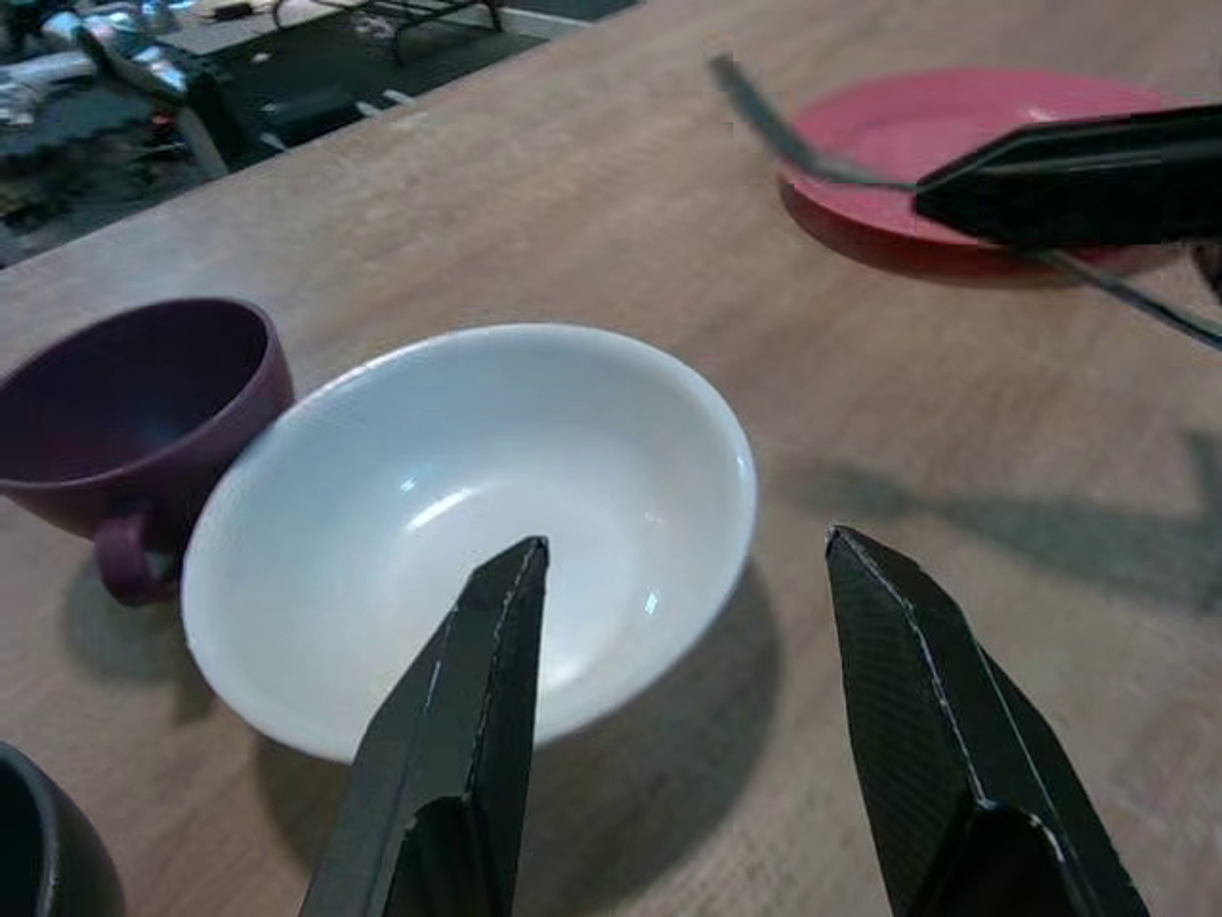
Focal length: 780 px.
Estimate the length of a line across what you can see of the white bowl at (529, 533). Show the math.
True size ≈ 15.3 cm
Endpoints: (186, 564), (755, 513)
Size in the image = √((755 − 186)² + (564 − 513)²) = 571 px
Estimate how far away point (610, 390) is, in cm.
25.9
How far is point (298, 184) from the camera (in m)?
0.514
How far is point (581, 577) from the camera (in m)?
0.243
